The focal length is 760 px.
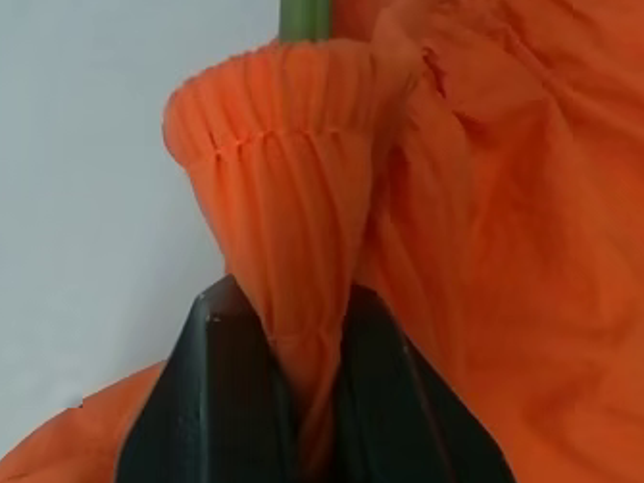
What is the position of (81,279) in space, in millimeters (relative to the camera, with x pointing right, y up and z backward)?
(-99, -16, -302)

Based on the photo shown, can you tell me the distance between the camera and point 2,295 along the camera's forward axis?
31.2 cm

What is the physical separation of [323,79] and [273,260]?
1.8 cm

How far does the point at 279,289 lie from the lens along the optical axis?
0.071 metres

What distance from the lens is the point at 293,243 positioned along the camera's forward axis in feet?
0.235

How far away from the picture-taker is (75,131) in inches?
12.42

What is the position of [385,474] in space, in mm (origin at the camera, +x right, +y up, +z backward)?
(5, -19, -64)

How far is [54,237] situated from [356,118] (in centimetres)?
26.0

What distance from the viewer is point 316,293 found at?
0.235 ft

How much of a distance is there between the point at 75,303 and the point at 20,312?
2.9 cm

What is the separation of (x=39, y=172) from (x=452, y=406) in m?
0.284

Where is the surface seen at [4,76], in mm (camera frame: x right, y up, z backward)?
(-145, 77, -333)

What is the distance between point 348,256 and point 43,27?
0.304 m

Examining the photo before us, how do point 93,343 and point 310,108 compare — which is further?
point 93,343

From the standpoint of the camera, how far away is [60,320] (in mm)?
301

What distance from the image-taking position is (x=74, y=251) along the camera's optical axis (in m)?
0.305

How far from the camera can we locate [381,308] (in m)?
0.076

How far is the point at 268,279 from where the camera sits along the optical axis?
7.1cm
